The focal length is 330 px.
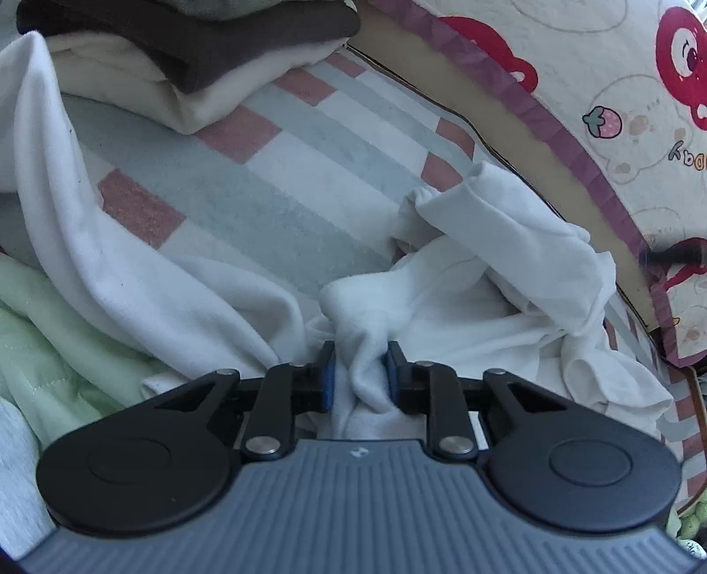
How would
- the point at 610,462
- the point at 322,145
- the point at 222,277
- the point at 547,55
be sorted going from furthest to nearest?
the point at 547,55 → the point at 322,145 → the point at 222,277 → the point at 610,462

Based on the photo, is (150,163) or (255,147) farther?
(255,147)

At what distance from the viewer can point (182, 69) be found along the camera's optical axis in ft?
0.458

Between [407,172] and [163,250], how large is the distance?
0.239 meters

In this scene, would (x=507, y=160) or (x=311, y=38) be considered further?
(x=507, y=160)

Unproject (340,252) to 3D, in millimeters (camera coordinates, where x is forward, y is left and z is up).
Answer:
(226, 12, 21)

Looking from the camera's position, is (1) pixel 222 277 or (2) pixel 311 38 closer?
(1) pixel 222 277

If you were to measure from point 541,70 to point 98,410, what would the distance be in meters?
0.609

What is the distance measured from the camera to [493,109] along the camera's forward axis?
0.446 meters

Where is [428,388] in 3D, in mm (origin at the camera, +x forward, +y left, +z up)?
(92, -21, -31)

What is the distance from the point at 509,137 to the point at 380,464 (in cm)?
55.8

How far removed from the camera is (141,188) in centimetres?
16.9

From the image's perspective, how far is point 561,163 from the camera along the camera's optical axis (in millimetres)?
467

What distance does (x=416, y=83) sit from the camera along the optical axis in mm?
456

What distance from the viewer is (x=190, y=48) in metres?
0.127

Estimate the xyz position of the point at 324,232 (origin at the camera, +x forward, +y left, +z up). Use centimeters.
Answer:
(22.7, 2.4, 3.5)

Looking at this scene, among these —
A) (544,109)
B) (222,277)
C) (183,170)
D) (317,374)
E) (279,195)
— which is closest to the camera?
(317,374)

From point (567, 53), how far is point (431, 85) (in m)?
0.236

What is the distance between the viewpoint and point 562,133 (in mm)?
430

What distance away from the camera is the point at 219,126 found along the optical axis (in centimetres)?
22.0

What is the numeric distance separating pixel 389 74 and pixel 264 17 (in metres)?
0.343

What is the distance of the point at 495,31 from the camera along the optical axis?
0.349m

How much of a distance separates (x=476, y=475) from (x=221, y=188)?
0.211m
